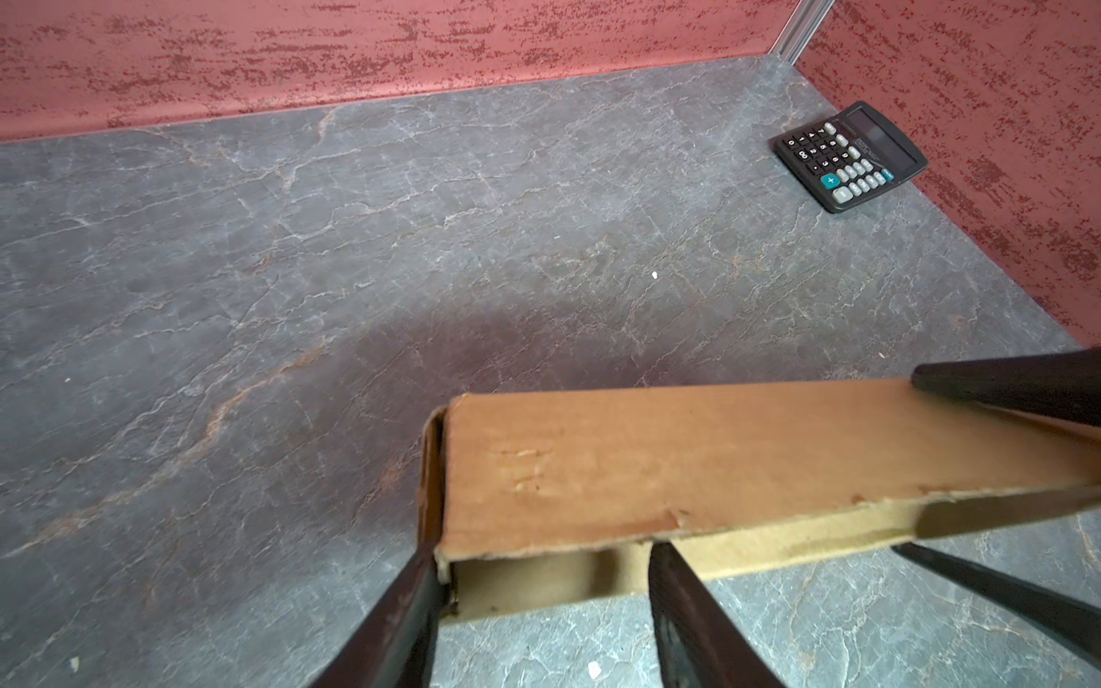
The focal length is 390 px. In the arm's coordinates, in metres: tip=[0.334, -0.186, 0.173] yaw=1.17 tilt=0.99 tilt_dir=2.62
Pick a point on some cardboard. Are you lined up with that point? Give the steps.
Cardboard: at (777, 474)
Spot straight below the gripper: (543, 565)
Error right in the picture: about 0.064 m
Error up in the picture: about 0.019 m
Picture right, in the arm's axes = (cos(yaw), sin(yaw)) = (cos(1.17), sin(1.17)) = (0.390, 0.921)
Picture up, in the arm's axes = (-sin(yaw), cos(yaw)) = (-0.921, 0.390)
Move = error right * picture right + error up * picture up = 0.064 * (0.390, 0.921) + 0.019 * (-0.921, 0.390) = (0.007, 0.066) m
New position = tip + move = (0.334, -0.186) + (0.007, 0.066) = (0.341, -0.120) m
Distance to move = sqrt(0.007^2 + 0.066^2) = 0.066 m
Lined up (within 0.02 m)? 0.066 >= 0.02, so no
